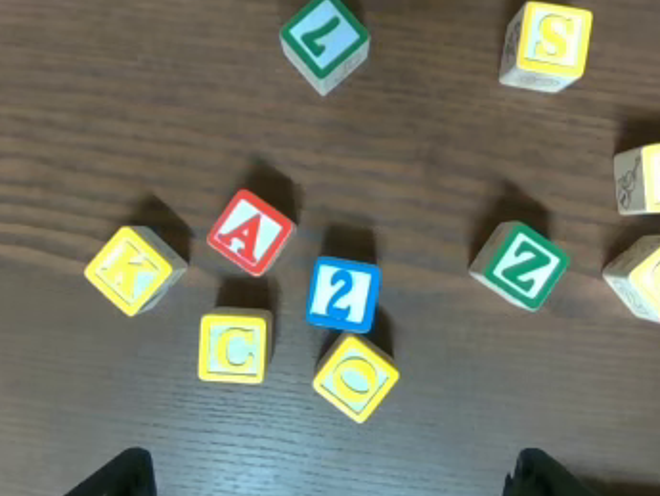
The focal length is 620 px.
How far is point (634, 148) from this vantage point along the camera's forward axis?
1.001 ft

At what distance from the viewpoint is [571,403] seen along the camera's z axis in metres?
0.31

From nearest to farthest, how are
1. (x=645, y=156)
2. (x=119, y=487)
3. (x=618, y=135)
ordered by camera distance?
(x=119, y=487), (x=645, y=156), (x=618, y=135)

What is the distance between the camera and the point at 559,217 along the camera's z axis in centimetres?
30.6

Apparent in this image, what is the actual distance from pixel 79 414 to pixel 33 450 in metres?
0.03

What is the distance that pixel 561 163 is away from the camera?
1.003 ft

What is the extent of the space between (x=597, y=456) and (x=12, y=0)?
1.212 ft

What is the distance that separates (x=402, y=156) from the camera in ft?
1.01

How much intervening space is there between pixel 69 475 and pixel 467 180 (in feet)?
0.82

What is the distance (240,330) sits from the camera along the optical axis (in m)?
0.28

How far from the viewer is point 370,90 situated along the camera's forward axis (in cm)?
30.7

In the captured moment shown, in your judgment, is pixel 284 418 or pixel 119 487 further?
pixel 284 418

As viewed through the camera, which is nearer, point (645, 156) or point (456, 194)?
point (645, 156)

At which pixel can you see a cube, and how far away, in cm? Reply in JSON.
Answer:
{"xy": [249, 232], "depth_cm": 27.8}

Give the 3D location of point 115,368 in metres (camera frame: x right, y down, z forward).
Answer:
(-0.108, 0.061, 0.310)

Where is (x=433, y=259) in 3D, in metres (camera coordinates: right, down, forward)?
(0.051, 0.006, 0.307)

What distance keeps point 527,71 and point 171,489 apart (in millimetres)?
264

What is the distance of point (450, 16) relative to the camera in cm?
30.6
